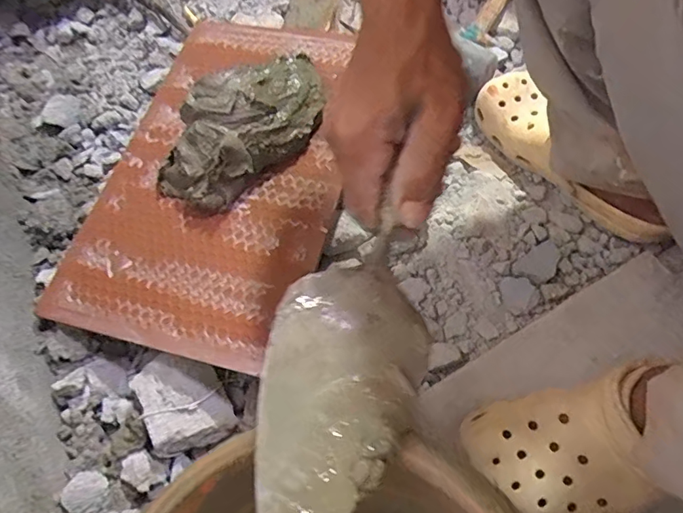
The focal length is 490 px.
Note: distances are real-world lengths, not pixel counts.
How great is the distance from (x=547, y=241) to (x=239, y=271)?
1.048 ft

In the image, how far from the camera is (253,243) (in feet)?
1.535

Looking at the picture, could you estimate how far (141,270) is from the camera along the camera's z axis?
468 mm

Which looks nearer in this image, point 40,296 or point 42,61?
point 40,296

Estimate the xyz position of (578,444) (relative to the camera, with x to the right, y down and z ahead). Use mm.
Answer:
(190, 151, 397)

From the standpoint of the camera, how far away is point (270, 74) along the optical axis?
481 millimetres

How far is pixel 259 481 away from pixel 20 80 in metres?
0.670

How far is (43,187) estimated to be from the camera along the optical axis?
584mm

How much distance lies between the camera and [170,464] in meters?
0.432

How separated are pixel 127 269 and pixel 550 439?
40.3 centimetres

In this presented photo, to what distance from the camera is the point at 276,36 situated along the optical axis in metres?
0.584

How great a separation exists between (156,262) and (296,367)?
253mm

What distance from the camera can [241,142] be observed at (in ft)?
1.532

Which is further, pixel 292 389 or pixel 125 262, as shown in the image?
pixel 125 262

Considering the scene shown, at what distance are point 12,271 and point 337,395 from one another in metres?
0.385

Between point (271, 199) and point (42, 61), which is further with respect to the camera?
point (42, 61)

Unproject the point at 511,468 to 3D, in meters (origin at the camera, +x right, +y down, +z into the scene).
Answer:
(0.137, 0.171, 0.398)

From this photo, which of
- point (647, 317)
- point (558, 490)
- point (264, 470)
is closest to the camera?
point (264, 470)

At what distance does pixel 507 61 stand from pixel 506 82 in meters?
0.107

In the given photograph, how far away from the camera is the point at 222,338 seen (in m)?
0.427

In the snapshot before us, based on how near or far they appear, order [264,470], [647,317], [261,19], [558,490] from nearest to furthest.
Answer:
[264,470]
[558,490]
[647,317]
[261,19]

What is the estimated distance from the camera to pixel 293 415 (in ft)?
0.846

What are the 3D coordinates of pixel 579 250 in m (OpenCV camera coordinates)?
(0.248, -0.006, 0.515)
